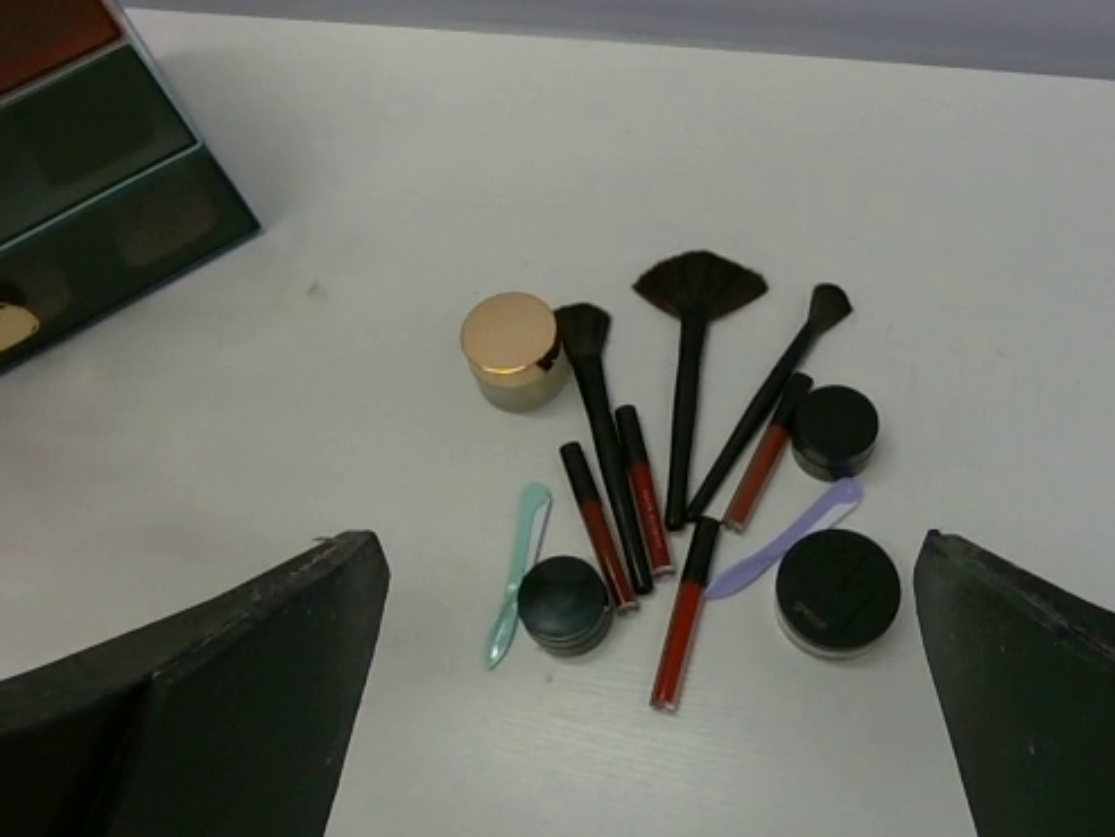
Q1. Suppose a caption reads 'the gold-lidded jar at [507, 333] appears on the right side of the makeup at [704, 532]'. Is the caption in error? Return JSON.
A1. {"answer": "yes"}

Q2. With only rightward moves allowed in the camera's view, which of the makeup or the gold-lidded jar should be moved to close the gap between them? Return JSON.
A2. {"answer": "the gold-lidded jar"}

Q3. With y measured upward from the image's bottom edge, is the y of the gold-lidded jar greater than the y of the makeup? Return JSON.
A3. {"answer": "yes"}

